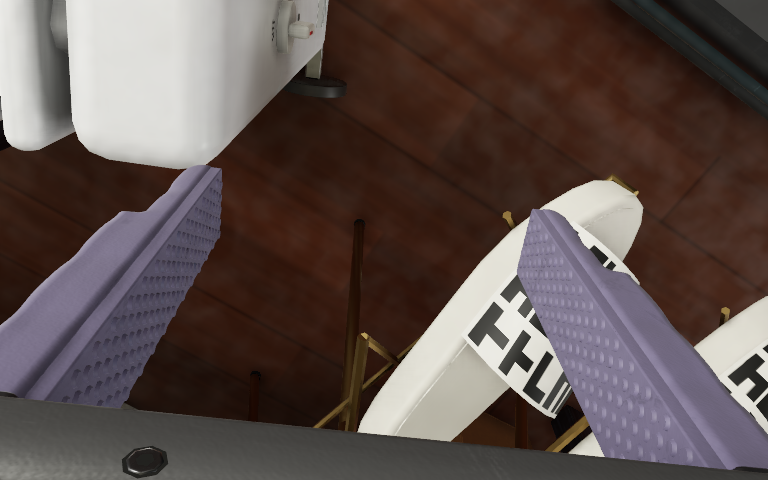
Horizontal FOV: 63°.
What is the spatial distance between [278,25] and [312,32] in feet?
0.083

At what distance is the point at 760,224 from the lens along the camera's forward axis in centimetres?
94.2

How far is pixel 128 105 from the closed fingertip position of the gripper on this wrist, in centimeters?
15.8

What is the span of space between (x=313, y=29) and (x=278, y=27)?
0.031 metres

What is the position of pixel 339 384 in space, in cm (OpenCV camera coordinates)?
(-7.6, 24.6, 107.0)

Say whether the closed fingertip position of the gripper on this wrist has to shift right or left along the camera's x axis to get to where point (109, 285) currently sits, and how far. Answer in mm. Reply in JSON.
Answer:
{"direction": "left", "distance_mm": 50}

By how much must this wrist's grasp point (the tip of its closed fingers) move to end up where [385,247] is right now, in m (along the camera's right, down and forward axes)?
(0.005, 0.018, 0.760)

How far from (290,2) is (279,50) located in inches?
1.29

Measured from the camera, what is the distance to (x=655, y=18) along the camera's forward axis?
26.14 inches

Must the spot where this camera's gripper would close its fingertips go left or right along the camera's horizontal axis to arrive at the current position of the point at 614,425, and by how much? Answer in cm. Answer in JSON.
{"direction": "right", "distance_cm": 5.1}

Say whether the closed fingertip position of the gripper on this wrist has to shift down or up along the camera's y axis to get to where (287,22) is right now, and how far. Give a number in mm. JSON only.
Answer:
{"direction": "up", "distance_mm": 141}

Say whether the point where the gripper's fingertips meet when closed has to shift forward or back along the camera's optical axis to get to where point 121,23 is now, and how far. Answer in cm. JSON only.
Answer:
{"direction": "forward", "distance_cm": 7.4}

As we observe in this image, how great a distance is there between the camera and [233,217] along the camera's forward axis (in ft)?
3.127

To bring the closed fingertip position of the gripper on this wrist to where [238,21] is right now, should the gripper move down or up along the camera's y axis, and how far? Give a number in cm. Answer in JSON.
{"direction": "up", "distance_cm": 10.5}

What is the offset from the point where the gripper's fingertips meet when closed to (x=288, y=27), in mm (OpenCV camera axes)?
(-62, -139, 219)

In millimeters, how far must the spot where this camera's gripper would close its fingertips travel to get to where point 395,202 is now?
733

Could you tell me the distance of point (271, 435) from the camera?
75mm

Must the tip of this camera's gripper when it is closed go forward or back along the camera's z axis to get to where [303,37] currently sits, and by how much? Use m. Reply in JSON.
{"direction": "forward", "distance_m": 0.222}

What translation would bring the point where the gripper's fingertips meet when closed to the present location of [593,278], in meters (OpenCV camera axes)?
(0.056, 0.016, -0.049)

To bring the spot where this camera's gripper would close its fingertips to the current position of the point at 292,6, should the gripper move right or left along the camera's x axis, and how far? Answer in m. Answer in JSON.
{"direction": "left", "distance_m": 0.060}
